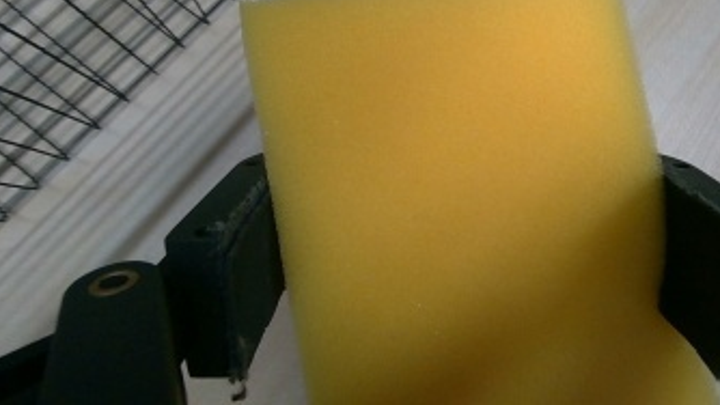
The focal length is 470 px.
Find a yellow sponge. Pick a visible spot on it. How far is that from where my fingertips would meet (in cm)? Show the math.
Where the fingertips would meet: at (460, 173), depth ≈ 11.2 cm
Yellow sponge: at (464, 164), depth ≈ 7.8 cm
Forward = object depth - fingertip depth = 7.8 - 11.2 = -3.4 cm
Right of the fingertips ≈ -0.3 cm
Down from the fingertips ≈ -0.3 cm
Straight-line distance = √(forward² + right² + down²) = √((-3.4)² + (-0.3)² + (-0.3)²) = 3.4 cm
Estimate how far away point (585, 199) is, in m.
0.079
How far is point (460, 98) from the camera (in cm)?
7.8
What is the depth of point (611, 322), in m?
0.080
